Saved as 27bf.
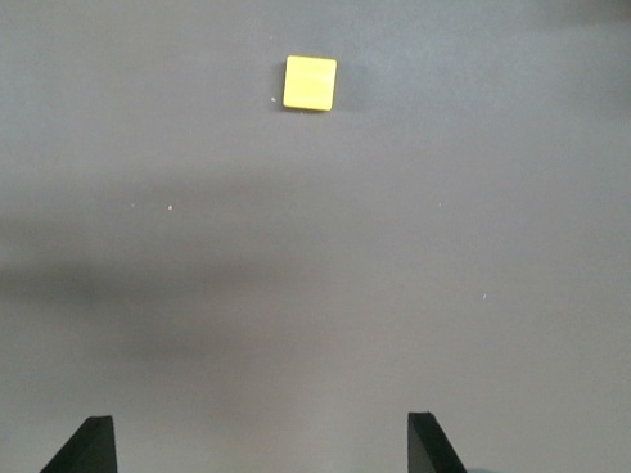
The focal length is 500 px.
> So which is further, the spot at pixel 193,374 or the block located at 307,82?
the spot at pixel 193,374
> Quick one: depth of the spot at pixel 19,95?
approx. 21.4 inches
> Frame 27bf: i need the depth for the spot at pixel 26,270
approx. 23.4 inches
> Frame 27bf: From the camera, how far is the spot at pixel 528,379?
approx. 25.0 inches
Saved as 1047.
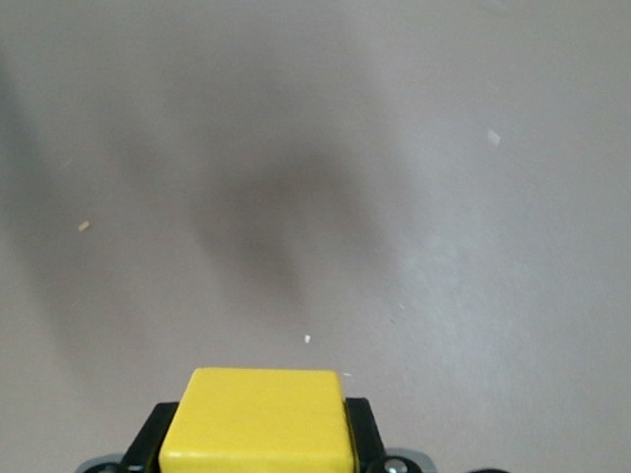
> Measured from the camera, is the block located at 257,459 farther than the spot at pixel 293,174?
no
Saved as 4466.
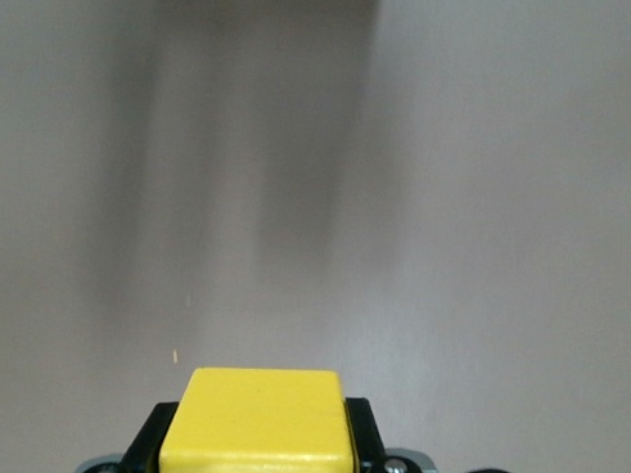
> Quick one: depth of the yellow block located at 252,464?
approx. 4.7 inches
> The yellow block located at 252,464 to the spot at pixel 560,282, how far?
approx. 12.0 inches
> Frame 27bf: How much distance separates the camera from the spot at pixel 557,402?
approx. 25.4 inches
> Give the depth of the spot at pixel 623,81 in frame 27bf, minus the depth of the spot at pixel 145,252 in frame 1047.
8.6 inches
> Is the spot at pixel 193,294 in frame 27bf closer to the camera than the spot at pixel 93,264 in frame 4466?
no
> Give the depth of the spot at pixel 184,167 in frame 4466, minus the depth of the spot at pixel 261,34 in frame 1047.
2.8 inches
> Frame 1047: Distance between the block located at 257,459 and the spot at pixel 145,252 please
approx. 9.2 inches
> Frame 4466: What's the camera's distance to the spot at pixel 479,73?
approx. 14.2 inches
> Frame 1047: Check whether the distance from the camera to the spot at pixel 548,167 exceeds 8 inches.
yes
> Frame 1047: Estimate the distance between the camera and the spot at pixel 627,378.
approx. 11.9 inches
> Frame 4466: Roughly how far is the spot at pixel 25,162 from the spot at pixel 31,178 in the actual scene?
approx. 0.5 inches
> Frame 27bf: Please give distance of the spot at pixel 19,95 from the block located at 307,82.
approx. 12.9 inches
